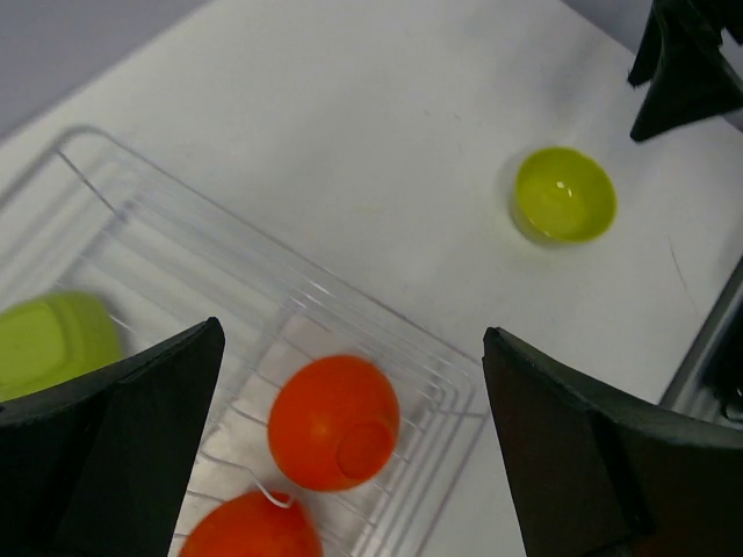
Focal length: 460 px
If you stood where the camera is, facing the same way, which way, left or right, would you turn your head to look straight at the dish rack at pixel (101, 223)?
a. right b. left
b. left
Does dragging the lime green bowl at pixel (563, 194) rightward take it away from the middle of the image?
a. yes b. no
a. yes
